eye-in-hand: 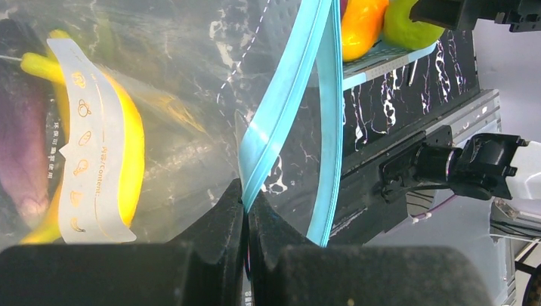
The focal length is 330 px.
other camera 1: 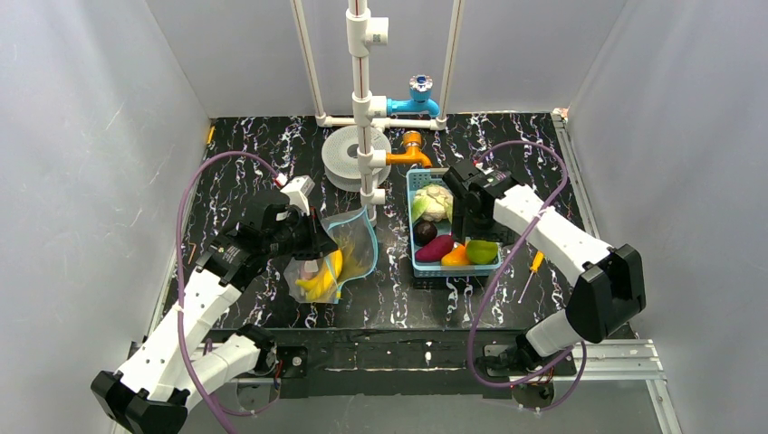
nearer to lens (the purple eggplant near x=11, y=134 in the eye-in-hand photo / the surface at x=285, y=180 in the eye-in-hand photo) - The purple eggplant near x=11, y=134 in the eye-in-hand photo
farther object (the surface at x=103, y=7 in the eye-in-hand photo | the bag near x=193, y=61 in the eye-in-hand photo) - The bag near x=193, y=61 in the eye-in-hand photo
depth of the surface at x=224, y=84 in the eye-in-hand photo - 14.0 in
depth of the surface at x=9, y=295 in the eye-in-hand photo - 1.1 in
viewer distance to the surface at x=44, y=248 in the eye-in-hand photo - 1.3 in
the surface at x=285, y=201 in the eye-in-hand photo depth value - 16.8 in
